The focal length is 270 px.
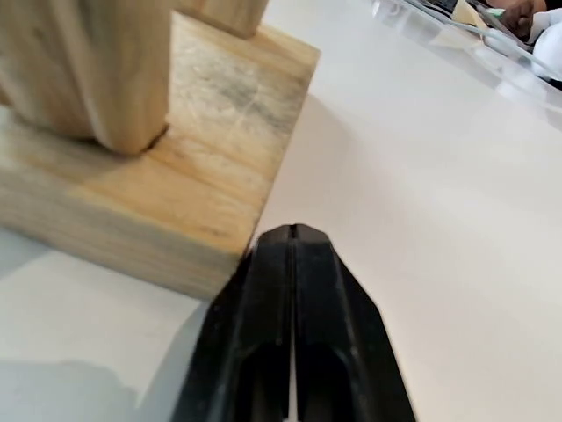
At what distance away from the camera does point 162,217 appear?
65 millimetres

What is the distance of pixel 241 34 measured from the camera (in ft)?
0.416

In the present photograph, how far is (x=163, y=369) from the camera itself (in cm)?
6.8

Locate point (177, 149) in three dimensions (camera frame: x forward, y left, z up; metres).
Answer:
(0.075, 0.030, 0.021)

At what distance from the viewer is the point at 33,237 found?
7.3 cm

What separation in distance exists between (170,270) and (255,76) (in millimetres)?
84

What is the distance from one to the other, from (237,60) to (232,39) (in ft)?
0.064

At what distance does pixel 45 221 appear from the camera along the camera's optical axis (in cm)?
6.9

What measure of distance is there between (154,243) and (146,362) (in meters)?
0.030

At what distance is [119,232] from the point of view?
0.221 ft

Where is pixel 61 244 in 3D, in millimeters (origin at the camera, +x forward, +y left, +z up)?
(74, 62, -6)

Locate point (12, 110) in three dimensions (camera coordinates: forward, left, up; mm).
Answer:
(66, 69, 28)

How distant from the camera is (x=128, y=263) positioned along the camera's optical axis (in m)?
0.075

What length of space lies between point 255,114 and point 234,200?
41 millimetres

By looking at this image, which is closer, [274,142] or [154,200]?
[154,200]

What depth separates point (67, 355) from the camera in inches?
2.56

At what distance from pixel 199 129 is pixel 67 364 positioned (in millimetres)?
71

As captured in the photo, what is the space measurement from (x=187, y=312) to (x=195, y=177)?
0.038 metres

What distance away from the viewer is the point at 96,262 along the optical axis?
7.6 cm
